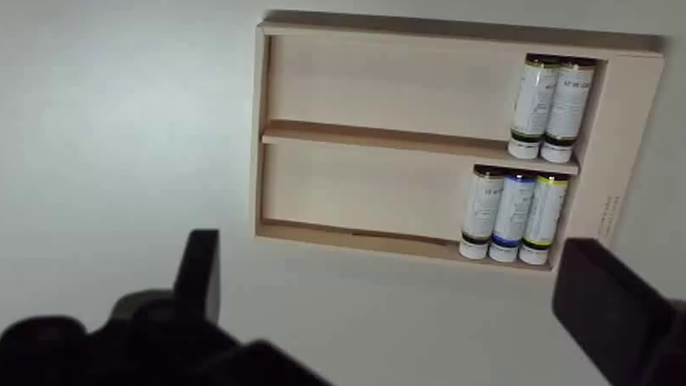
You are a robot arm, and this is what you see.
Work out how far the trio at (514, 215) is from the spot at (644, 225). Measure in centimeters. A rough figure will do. 11 centimeters
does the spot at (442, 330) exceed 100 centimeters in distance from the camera no
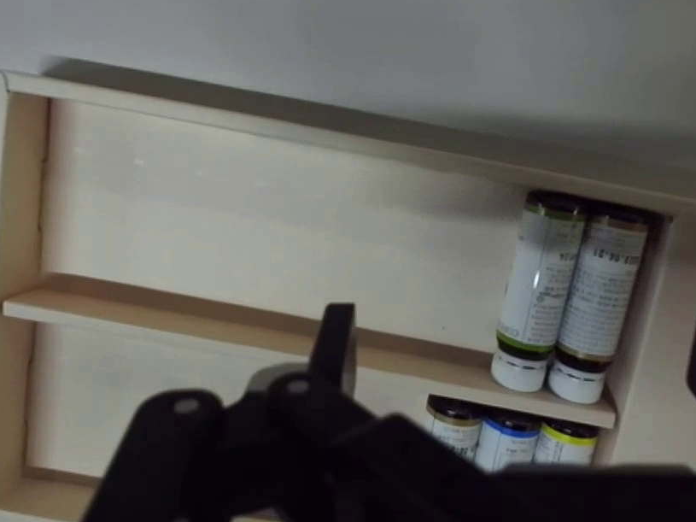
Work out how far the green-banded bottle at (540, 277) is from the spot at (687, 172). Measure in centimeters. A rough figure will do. 8 centimeters
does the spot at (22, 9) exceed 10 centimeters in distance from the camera yes
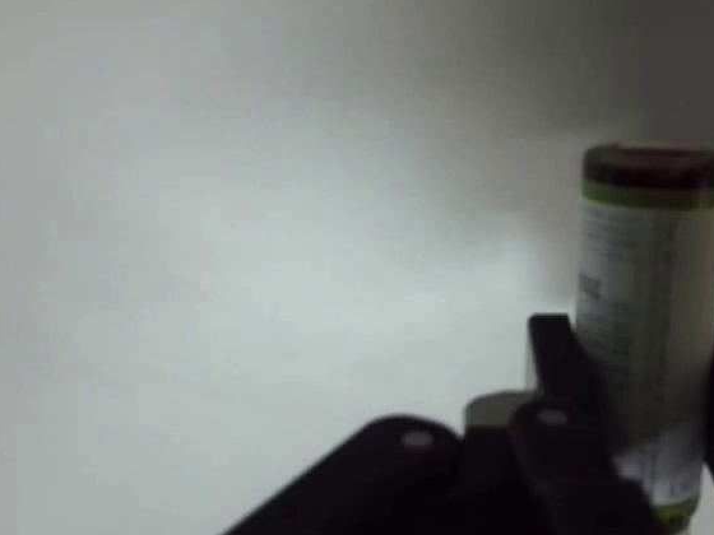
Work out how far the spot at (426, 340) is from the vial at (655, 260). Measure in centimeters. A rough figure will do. 11 centimeters
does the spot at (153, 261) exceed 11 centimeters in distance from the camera yes
